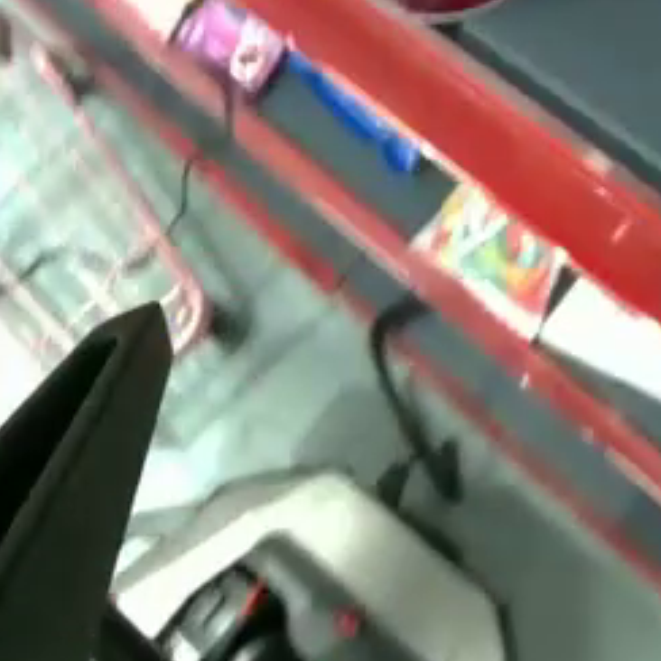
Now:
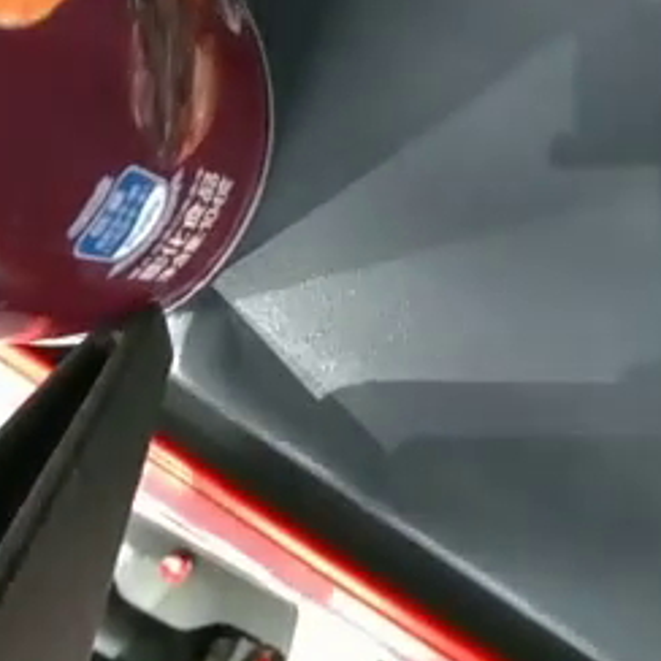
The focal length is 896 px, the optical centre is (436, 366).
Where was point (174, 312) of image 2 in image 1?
[468, 4]
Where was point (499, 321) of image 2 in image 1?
[627, 7]
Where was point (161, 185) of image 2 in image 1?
out of view
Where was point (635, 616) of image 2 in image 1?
out of view
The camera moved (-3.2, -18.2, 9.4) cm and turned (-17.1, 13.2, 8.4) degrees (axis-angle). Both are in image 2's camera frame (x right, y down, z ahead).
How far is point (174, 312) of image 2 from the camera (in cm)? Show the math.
Same point in image 1: (468, 4)
Lens distortion: small
With the camera's turn undone = (468, 4) rotated by (17.1, -13.2, -8.4) degrees = (155, -364)
Parallax in y = -364 - 312 = -676 px
Pixels from centre = -364 - 366 = -730 px
Depth = (focal length * move down - pixels from centre * move ahead) / parallax = (896 * (-18.2) - (-730) * 9.4) / (-676) = (-16307.2 - (-6862)) / (-676) = -9445.2 / (-676) = 14.0 cm
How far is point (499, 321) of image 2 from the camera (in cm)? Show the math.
Same point in image 1: (627, 7)
Lens distortion: small
With the camera's turn undone = (627, 7) rotated by (17.1, -13.2, -8.4) degrees = (347, -361)
Parallax in y = -361 - 321 = -682 px
Pixels from centre = -361 - 366 = -727 px
Depth = (focal length * move down - pixels from centre * move ahead) / parallax = (896 * (-18.2) - (-727) * 9.4) / (-682) = (-16307.2 - (-6833.8)) / (-682) = -9473.4 / (-682) = 13.9 cm
